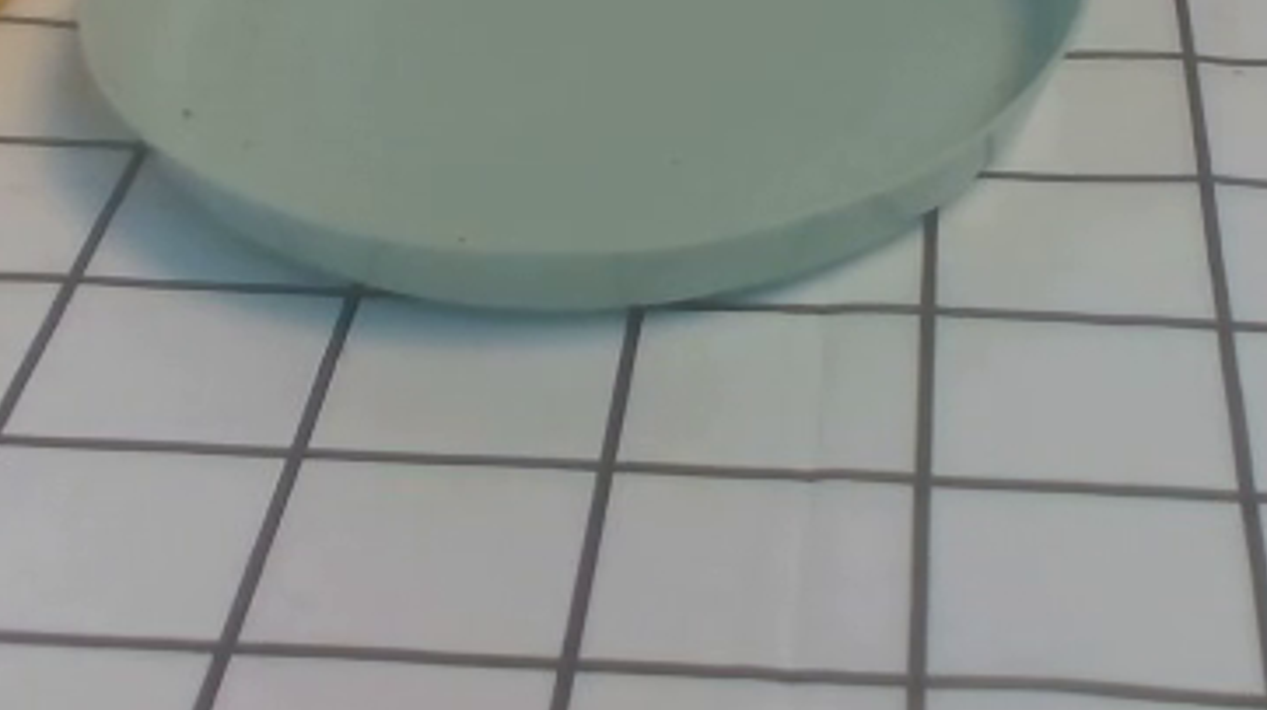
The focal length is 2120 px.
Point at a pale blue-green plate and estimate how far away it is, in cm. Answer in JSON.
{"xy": [575, 1], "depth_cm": 42.9}
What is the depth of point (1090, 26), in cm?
42.8
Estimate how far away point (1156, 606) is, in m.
0.310
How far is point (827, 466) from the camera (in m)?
0.333
